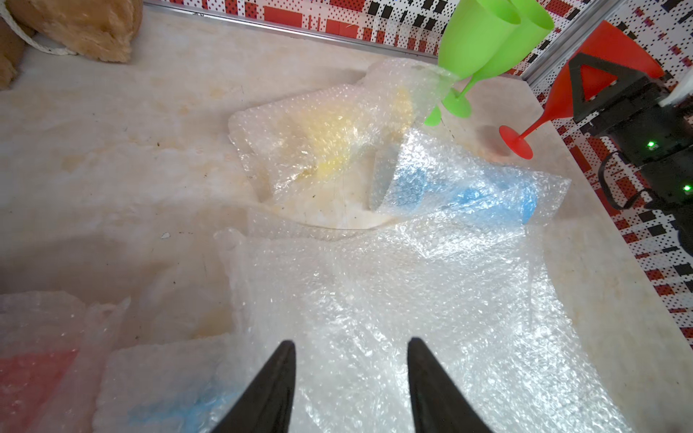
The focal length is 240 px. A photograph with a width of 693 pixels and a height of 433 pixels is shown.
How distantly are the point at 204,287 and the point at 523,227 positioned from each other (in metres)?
0.39

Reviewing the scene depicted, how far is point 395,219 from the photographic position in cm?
33.0

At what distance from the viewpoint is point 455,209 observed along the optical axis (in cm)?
30.8

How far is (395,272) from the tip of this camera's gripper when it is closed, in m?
0.21

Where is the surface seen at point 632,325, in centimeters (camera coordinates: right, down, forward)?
(47.2, 17.4, 40.4)

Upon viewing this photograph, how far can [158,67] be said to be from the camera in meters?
0.30

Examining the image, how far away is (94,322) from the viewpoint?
153 millimetres

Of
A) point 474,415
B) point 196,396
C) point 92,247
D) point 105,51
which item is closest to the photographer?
point 474,415

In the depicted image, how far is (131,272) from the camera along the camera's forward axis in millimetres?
215

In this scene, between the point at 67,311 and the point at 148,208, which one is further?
the point at 148,208

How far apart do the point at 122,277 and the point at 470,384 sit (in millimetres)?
358

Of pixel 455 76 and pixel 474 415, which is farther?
pixel 455 76

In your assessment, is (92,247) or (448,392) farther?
(92,247)

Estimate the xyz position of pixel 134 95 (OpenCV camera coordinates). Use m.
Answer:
(-0.249, -0.128, 0.279)

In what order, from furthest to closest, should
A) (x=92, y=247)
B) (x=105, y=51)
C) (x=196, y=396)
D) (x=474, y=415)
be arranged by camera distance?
1. (x=105, y=51)
2. (x=92, y=247)
3. (x=196, y=396)
4. (x=474, y=415)

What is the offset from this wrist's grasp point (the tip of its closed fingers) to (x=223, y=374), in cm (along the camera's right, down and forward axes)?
(-7.9, 4.3, 5.6)

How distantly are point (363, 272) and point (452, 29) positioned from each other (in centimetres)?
32.7

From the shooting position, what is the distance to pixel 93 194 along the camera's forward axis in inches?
8.99

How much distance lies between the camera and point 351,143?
0.26m

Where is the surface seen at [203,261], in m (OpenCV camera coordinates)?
(-0.143, 0.044, 0.237)

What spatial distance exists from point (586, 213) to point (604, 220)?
0.05m

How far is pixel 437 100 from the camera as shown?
334 millimetres

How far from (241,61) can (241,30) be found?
6.7 cm

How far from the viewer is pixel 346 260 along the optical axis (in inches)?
11.17

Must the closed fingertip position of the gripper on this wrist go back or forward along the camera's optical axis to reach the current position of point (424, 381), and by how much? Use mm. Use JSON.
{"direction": "back", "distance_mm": 21}

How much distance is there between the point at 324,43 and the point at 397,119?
0.813 ft

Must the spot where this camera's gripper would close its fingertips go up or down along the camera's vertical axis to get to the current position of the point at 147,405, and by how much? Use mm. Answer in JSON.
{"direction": "down", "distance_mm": 53}
